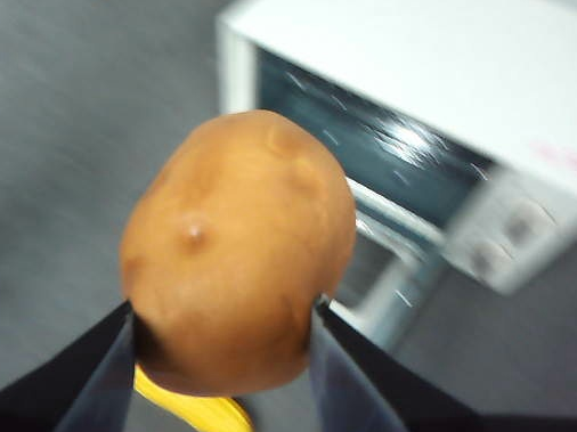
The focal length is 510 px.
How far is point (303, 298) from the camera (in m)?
0.121
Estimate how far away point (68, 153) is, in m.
0.651
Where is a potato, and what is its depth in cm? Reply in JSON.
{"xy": [240, 233], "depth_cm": 11.6}
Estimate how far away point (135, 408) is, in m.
0.502
